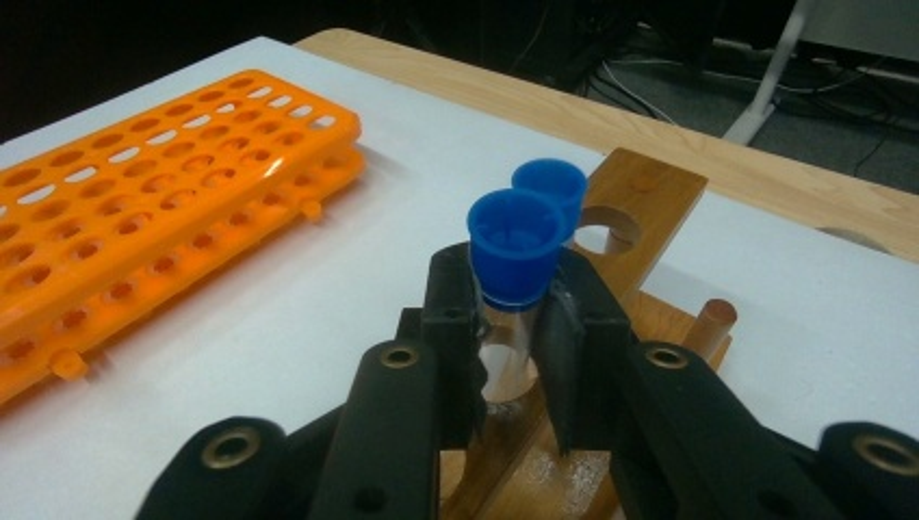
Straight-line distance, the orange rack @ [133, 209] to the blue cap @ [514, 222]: 22.9 centimeters.
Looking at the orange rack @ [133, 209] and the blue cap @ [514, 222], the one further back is the orange rack.
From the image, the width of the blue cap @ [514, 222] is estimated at 1.3 centimeters.
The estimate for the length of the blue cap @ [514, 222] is 2.0 centimeters.
